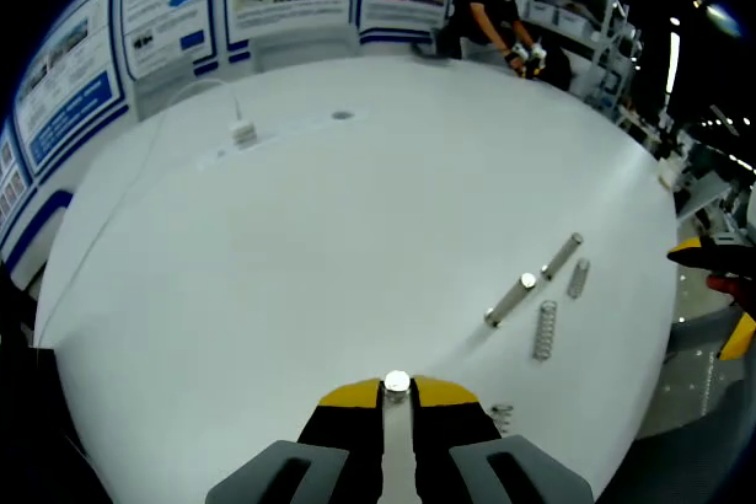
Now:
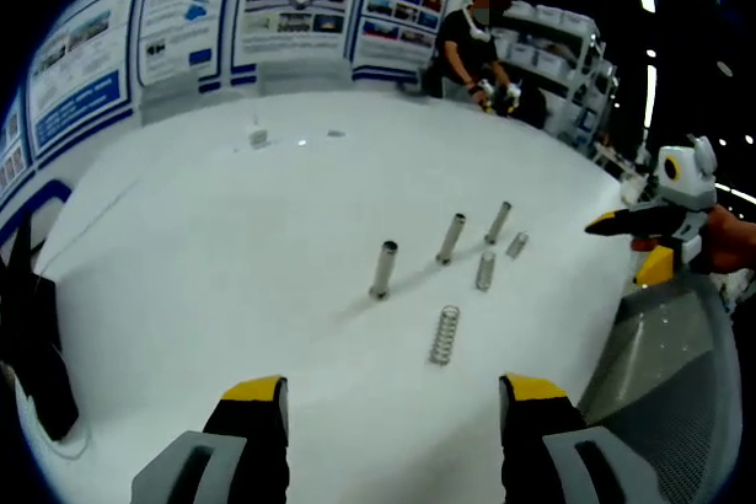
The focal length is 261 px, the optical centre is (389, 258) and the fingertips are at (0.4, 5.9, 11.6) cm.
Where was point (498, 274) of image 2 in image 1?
[557, 329]
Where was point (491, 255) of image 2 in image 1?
[550, 303]
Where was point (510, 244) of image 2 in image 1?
[571, 278]
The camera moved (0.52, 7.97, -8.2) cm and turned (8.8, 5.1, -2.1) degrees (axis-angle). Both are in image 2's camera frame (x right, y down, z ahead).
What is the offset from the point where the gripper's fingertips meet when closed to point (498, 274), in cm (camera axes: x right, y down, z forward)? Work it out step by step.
Match in image 1: (557, 329)
Lens distortion: too large to triangulate
Depth ≈ 27.6 cm
Right of the camera ≈ 12.3 cm
Down from the camera ≈ 1.9 cm
Offset = (right, down, depth) - fingertips = (12.3, 1.9, 27.6) - (0.4, 5.9, 11.6) = (11.9, -4.0, 16.0) cm
Would the fingertips close on that exact spot? no
